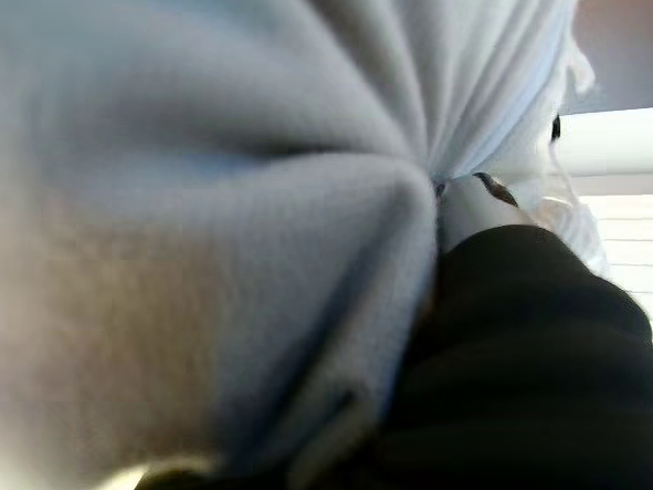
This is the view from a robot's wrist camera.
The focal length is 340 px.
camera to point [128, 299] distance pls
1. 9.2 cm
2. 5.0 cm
2

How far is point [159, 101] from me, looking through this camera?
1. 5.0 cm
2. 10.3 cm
1

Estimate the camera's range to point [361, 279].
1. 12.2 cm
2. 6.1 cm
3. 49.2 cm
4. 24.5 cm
2

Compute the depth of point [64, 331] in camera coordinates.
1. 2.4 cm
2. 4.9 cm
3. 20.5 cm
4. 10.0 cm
2

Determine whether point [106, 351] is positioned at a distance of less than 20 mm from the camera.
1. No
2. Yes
1

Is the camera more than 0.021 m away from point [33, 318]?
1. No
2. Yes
2

